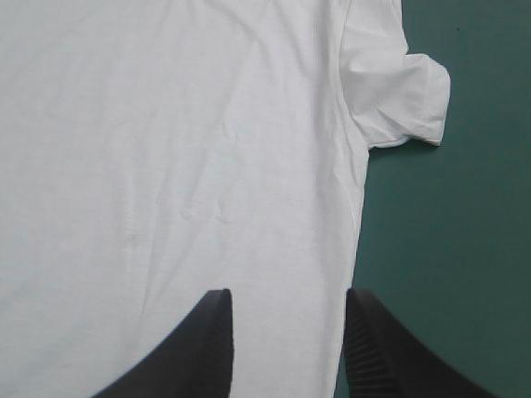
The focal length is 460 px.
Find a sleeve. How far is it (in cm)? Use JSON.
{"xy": [395, 90], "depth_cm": 38.4}
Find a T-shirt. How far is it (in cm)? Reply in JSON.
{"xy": [176, 144], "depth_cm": 38.7}
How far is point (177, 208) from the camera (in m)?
0.35
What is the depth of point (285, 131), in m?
0.39
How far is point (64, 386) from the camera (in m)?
0.29
